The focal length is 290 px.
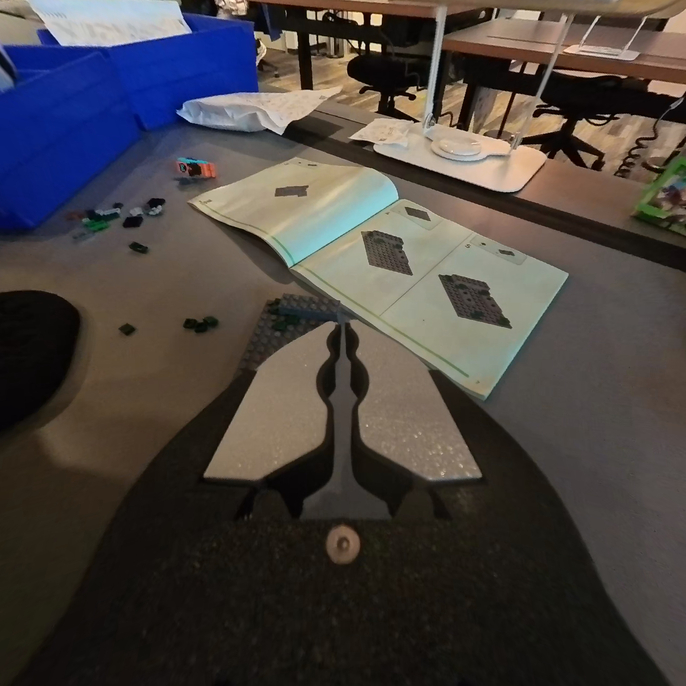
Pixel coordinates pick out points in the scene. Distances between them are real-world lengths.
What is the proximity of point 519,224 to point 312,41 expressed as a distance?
5.87 m

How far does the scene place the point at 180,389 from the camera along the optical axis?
7.89 inches

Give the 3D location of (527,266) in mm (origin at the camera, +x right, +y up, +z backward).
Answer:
(179, 74, -279)

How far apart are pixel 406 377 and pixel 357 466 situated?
0.03 metres

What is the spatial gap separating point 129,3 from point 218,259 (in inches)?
25.95

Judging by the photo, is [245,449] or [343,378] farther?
[343,378]

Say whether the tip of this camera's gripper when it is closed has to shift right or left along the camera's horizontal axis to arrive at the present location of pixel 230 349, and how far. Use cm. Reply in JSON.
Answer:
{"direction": "left", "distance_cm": 8.7}

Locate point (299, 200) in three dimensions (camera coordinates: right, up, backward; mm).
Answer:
(-47, 156, -317)

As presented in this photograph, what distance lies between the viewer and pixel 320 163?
1.317ft

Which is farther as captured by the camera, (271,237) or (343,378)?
(271,237)

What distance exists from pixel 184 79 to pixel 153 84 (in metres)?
0.06

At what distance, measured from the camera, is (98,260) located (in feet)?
0.93

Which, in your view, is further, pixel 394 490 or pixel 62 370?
pixel 62 370

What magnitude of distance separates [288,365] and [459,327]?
0.18m

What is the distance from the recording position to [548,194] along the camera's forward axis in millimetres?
368

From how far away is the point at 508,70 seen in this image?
4.153ft

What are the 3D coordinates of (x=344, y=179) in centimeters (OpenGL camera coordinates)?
(0.2, 19.0, -33.5)

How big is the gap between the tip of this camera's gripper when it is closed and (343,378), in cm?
7.1

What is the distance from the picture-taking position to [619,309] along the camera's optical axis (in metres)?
0.25

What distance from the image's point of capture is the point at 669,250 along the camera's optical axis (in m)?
0.30

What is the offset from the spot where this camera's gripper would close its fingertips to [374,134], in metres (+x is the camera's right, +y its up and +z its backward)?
(0.051, 0.334, -0.329)

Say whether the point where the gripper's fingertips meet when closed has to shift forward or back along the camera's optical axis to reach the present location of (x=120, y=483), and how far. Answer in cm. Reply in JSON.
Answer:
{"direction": "forward", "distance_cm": 2.0}

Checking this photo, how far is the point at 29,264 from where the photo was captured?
0.28m

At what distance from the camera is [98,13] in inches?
19.85

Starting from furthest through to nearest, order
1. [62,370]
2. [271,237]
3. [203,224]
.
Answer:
1. [203,224]
2. [271,237]
3. [62,370]

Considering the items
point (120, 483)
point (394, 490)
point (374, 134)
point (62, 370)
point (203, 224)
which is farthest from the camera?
point (374, 134)

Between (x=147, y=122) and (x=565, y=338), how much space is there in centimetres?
66.2
